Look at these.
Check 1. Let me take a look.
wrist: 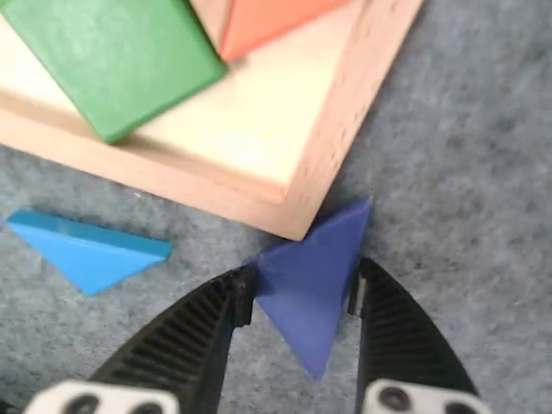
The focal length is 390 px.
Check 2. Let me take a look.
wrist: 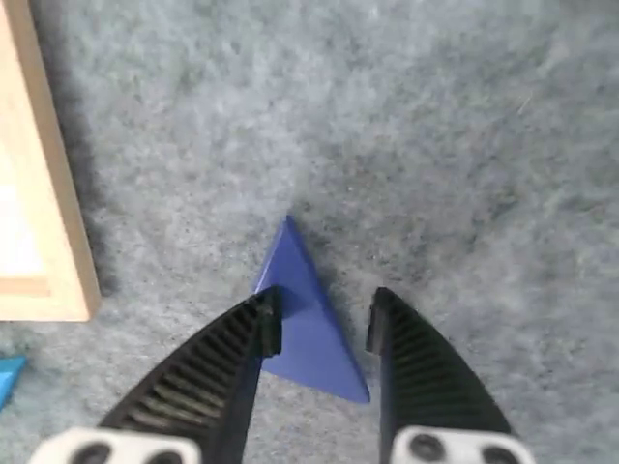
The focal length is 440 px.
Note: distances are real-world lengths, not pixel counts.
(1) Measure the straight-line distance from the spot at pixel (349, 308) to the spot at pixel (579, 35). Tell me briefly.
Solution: Roughly 9 centimeters in a straight line.
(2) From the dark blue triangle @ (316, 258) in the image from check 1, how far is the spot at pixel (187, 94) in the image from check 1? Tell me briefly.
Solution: roughly 5 centimeters
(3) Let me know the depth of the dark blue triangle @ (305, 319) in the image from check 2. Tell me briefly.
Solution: Depth: 13 centimeters.
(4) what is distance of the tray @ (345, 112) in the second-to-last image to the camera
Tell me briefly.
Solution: Roughly 9 centimeters from the viewpoint.
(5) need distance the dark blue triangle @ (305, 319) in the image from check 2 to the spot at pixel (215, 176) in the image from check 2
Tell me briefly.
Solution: Approximately 5 centimeters.
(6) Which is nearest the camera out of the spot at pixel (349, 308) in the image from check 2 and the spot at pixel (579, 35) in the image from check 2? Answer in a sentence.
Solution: Pretty sure it's the spot at pixel (579, 35) in the image from check 2.
